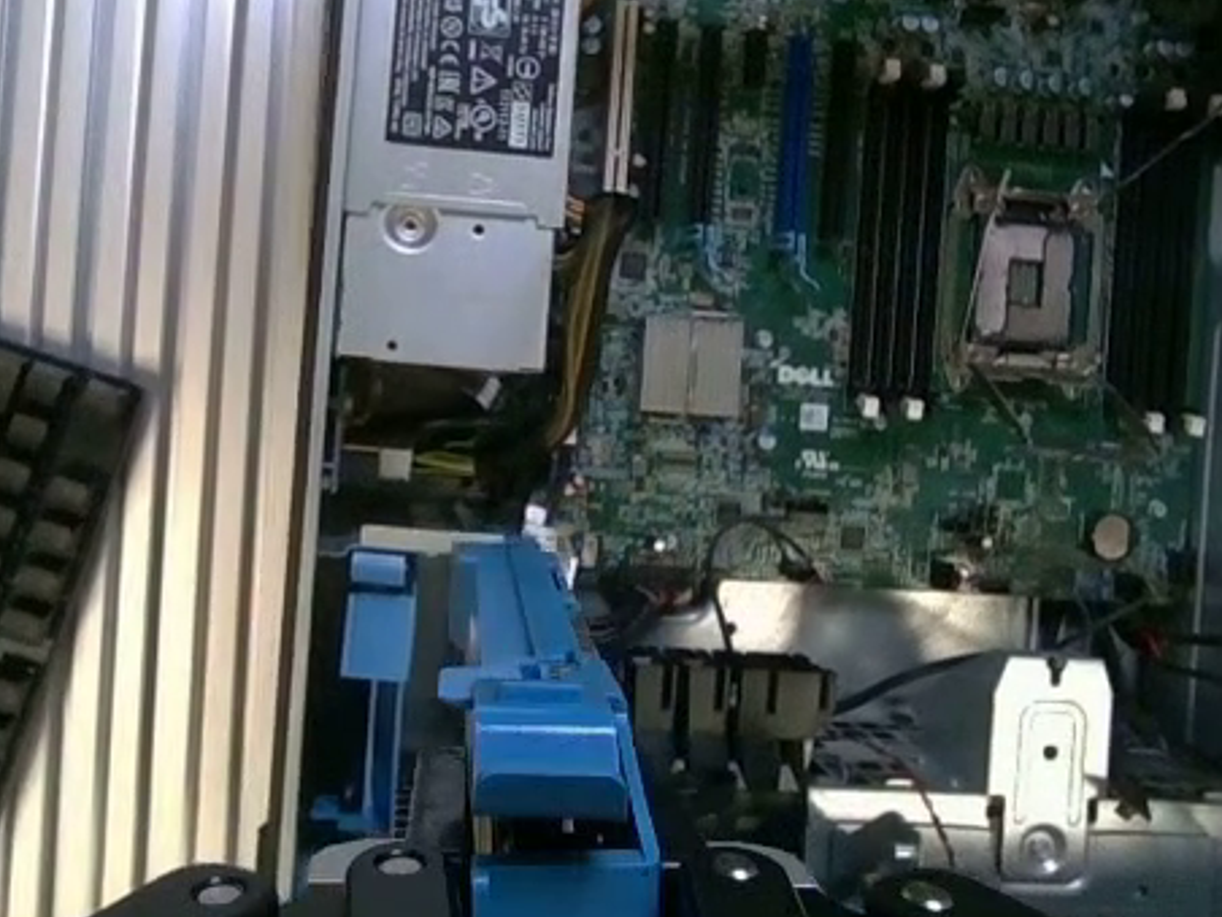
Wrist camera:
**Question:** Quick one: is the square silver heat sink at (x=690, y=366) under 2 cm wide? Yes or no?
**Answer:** No.

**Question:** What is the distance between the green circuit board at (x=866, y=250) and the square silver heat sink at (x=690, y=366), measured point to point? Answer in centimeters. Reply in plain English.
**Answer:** Between the green circuit board at (x=866, y=250) and the square silver heat sink at (x=690, y=366), the distance is 9.8 cm.

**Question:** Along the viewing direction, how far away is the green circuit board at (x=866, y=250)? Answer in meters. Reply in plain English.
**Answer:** The range from the camera to the green circuit board at (x=866, y=250) is 0.477 m.

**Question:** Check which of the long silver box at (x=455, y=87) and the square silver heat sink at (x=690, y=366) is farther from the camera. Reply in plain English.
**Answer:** Of the long silver box at (x=455, y=87) and the square silver heat sink at (x=690, y=366), the one sitting further away is the square silver heat sink.

